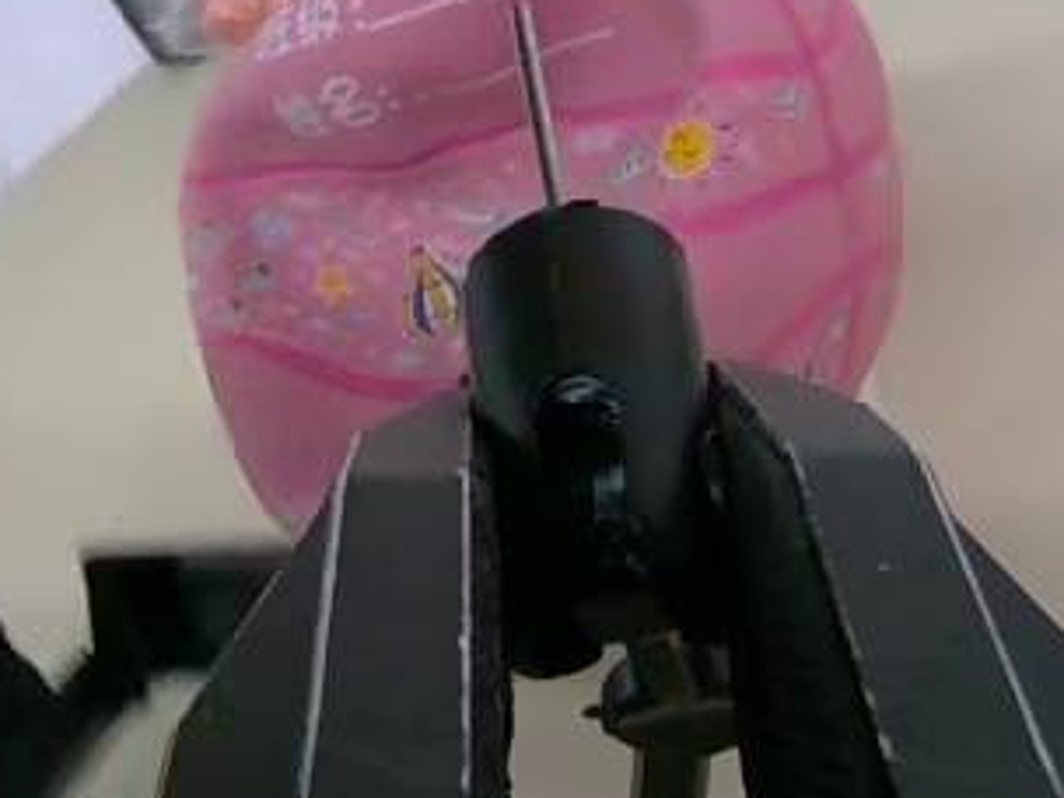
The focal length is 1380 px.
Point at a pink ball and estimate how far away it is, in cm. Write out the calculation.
Location: (362, 155)
Edge pixels: (186, 244), (883, 75)
Span in the image = sqrt((883 - 186)^2 + (244 - 75)^2) = 717 px
Real span: about 16.4 cm
Distance = focal length * real span / span in the image = 1380 * 16.4 / 717 = 31.6 cm
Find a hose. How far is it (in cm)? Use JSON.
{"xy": [663, 782], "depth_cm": 10.5}
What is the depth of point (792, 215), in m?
0.253
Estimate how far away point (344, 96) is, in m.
0.314
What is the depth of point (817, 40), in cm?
25.8
